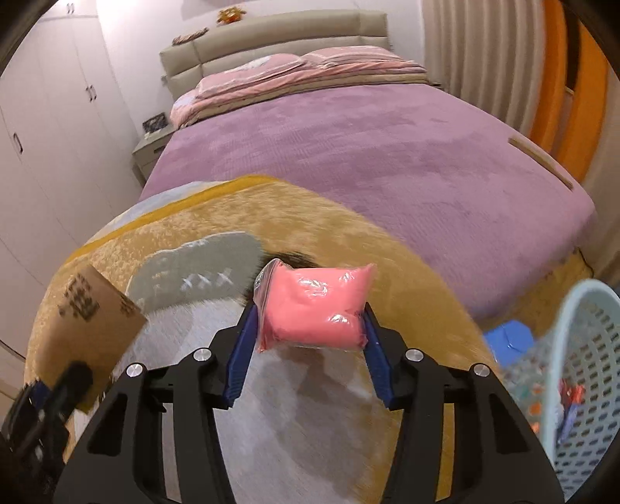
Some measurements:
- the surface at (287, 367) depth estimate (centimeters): 12.4
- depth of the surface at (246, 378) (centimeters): 12.2
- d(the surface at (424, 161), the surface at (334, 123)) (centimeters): 38.1
